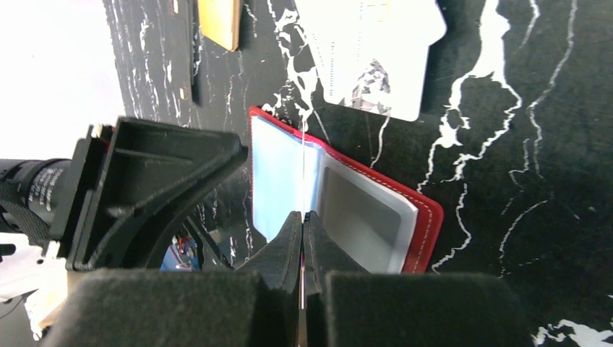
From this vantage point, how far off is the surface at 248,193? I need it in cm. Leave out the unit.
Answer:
28
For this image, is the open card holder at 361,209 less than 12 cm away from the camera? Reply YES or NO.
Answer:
NO.
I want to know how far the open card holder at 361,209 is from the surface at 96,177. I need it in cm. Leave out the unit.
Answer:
18
